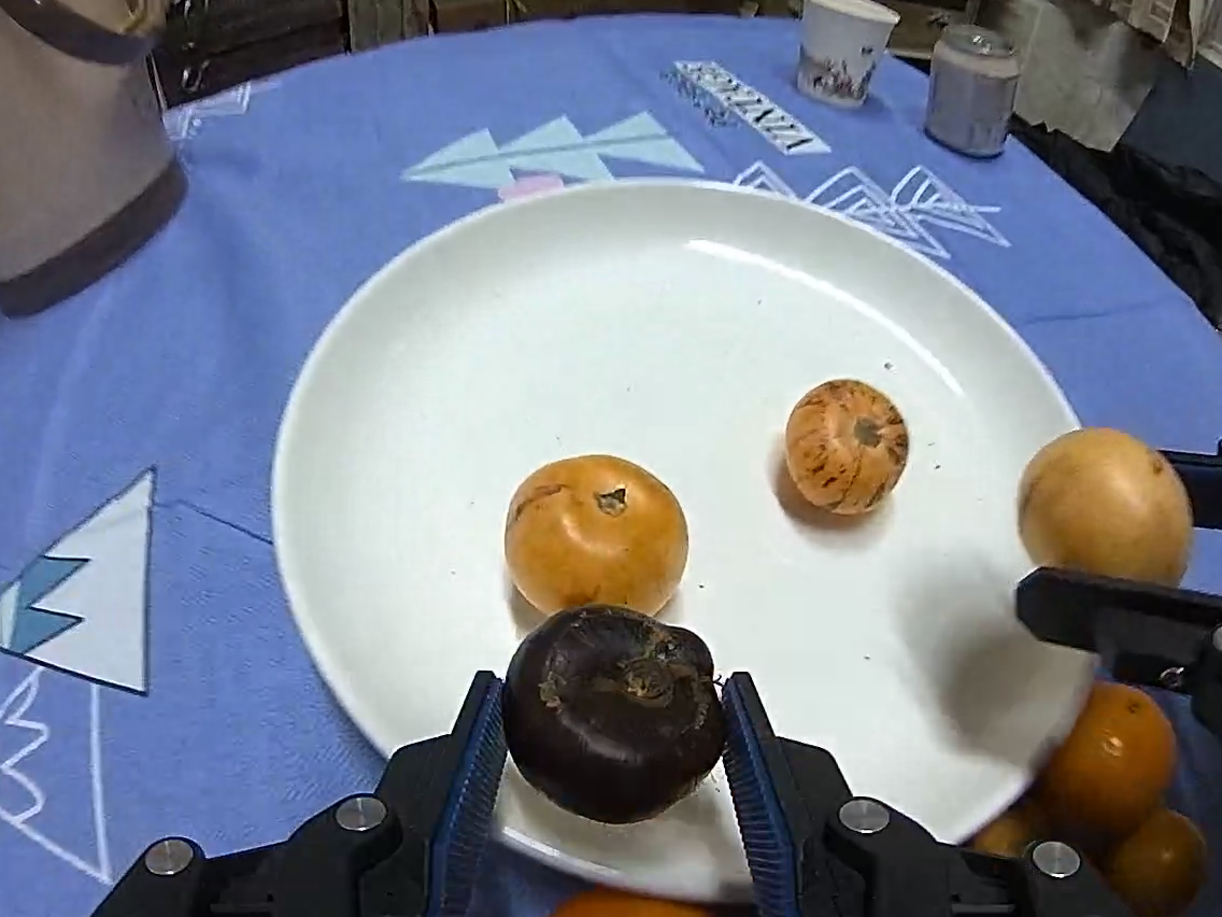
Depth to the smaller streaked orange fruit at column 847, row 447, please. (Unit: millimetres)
177 mm
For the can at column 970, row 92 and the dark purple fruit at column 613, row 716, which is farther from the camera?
The can
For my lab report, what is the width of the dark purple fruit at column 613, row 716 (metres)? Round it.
0.04 m
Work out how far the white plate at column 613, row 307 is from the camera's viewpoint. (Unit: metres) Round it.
0.24 m
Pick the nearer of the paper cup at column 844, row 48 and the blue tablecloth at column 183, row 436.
The blue tablecloth
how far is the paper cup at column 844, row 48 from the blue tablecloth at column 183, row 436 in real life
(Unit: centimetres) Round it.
47 cm
